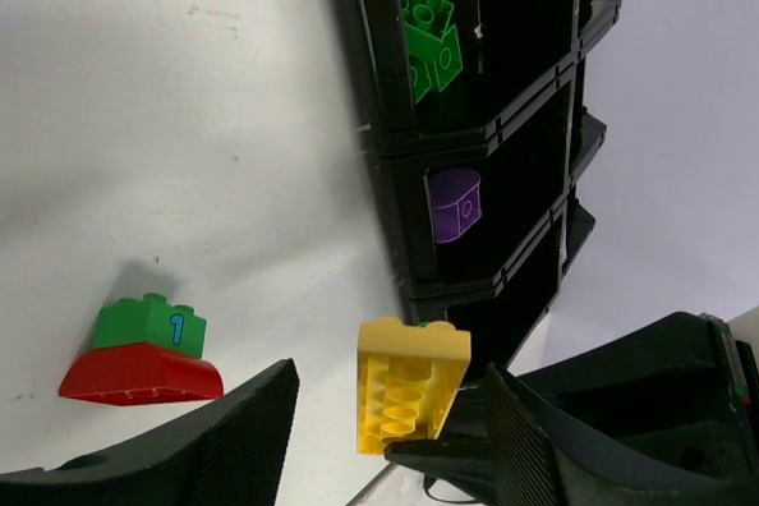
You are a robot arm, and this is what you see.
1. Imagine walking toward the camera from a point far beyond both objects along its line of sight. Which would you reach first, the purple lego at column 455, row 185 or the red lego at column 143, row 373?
the purple lego
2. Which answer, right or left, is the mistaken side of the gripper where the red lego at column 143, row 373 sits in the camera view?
right
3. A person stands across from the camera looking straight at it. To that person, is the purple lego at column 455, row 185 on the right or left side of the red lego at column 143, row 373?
left
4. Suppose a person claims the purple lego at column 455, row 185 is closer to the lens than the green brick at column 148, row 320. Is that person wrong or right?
wrong
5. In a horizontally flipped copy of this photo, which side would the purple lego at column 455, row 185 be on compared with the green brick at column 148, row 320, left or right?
left
